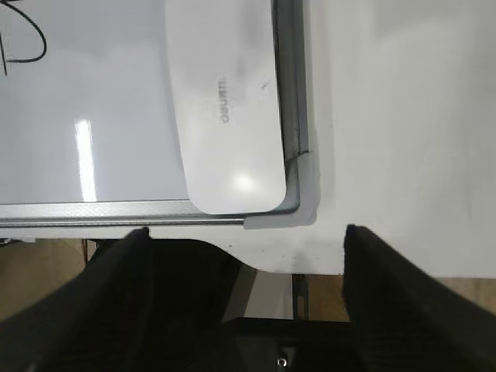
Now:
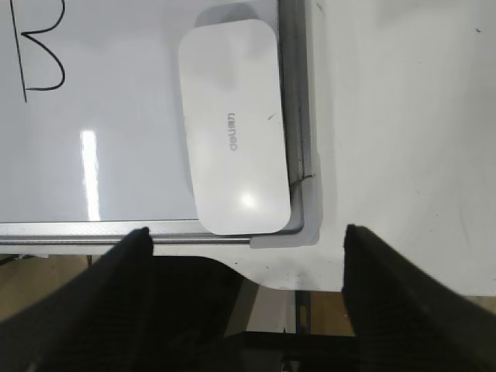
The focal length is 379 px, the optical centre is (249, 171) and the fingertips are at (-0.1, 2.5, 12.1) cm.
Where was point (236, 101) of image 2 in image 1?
[227, 64]
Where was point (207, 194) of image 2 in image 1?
[198, 171]
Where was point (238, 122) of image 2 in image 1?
[229, 91]
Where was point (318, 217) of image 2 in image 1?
[315, 195]
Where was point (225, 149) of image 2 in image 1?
[216, 121]
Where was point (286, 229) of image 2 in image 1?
[281, 208]
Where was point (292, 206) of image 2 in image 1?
[288, 184]
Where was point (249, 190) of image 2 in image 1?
[242, 168]
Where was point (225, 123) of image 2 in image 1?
[216, 93]
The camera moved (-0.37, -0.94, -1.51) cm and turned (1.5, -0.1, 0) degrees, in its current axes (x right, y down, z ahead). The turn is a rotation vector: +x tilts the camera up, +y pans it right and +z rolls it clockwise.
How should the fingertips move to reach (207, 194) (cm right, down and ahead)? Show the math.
In image 1: (198, 171)
Lens distortion: small
With the camera's turn undone = (198, 171) rotated by (-1.5, 0.1, 0) degrees = (199, 181)
Shift in y = 181 - 194 = -13 px
Pixels from centre = 181 - 171 = 10 px
Depth = (focal length * move down - pixels from centre * move ahead) / shift = (379 * (-0.94) - 10 * (-1.51)) / (-13) = (-356.26 - (-15.1)) / (-13) = -341.16 / (-13) = 26.2 cm
Right of the camera = (x - centre x) * depth / focal length = (207 - 249) * 26.2 / 379 = -2.9 cm
Down from the camera = (y - centre y) * depth / focal length = (194 - 171) * 26.2 / 379 = 1.6 cm
From the fingertips = (right, down, depth) - fingertips = (-2.9, 1.6, 26.2) - (-0.1, 2.5, 12.1) = (-2.8, -0.9, 14.1) cm
Would closing now pinch that exact spot? no
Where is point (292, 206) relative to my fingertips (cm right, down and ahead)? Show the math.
In image 1: (288, 184)
Lens distortion: small
With the camera's turn undone = (288, 184) rotated by (-1.5, 0.1, 0) degrees = (289, 194)
Shift in y = 194 - 206 = -12 px
Pixels from centre = 194 - 171 = 23 px
Depth = (focal length * move down - pixels from centre * move ahead) / shift = (379 * (-0.94) - 23 * (-1.51)) / (-12) = (-356.26 - (-34.73)) / (-12) = -321.53 / (-12) = 26.8 cm
Right of the camera = (x - centre x) * depth / focal length = (292 - 249) * 26.8 / 379 = 3.0 cm
Down from the camera = (y - centre y) * depth / focal length = (206 - 171) * 26.8 / 379 = 2.5 cm
From the fingertips = (right, down, depth) - fingertips = (3.0, 2.5, 26.8) - (-0.1, 2.5, 12.1) = (3.1, 0.0, 14.7) cm
Would closing now pinch that exact spot? no
